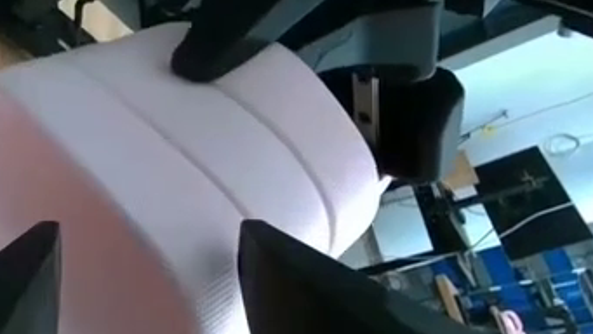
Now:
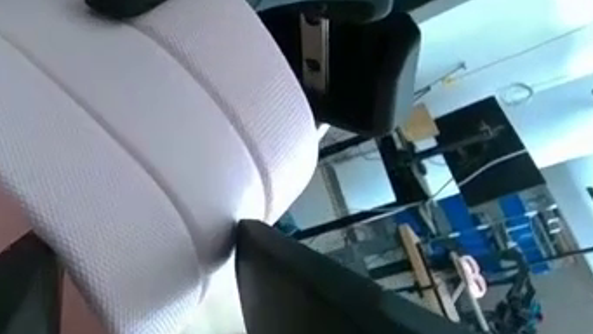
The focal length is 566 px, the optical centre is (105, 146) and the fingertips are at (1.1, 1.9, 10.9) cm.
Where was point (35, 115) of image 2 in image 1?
[147, 155]
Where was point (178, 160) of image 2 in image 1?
[261, 199]
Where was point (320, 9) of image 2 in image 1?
[371, 70]
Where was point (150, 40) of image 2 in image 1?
[230, 99]
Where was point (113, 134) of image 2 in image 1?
[209, 173]
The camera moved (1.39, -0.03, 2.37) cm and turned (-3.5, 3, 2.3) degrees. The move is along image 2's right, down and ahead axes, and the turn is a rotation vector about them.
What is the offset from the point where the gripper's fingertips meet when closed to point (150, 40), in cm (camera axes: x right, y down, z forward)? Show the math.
In image 1: (230, 99)
Lens distortion: small
With the camera's turn undone = (230, 99) rotated by (3.5, -3, -2.3) degrees = (197, 60)
Shift in x = 197 − 150 = 47 px
Pixels from centre = 197 − 105 = 92 px
Depth = (focal length × move right − pixels from centre × move ahead) / shift = (566 × 1.39 − 92 × 2.37) / 47 = (786.74 − 218.04) / 47 = 568.7 / 47 = 12.1 cm
Right of the camera = (x − centre x) × depth / focal length = (150 − 105) × 12.1 / 566 = 1.0 cm
Down from the camera = (y − centre y) × depth / focal length = (40 − 146) × 12.1 / 566 = -2.3 cm
Offset = (right, down, depth) − fingertips = (1.0, -2.3, 12.1) − (1.1, 1.9, 10.9) = (-0.1, -4.2, 1.2) cm
If I closed now, would that point be between the fingertips? no
